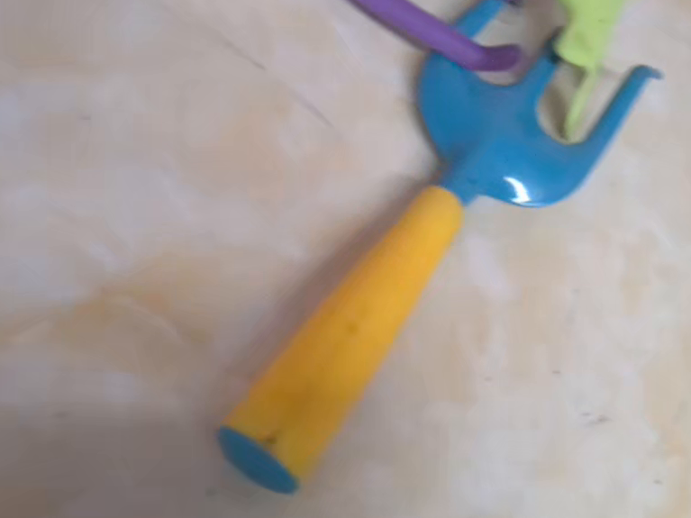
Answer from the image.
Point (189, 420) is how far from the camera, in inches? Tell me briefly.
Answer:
Point (189, 420) lies at roughly 6.4 inches from the camera.
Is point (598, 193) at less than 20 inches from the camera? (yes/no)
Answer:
yes
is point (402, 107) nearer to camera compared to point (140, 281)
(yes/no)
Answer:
no
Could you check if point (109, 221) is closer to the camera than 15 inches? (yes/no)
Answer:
yes
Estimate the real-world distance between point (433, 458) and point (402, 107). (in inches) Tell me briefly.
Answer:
A straight line from point (433, 458) to point (402, 107) would be 4.7 inches long.
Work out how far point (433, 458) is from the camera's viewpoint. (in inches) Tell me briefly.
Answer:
The estimated depth of point (433, 458) from the camera is 7.2 inches.
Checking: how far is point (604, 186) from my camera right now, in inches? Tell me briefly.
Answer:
Along the camera's viewing axis, point (604, 186) is 10.0 inches out.
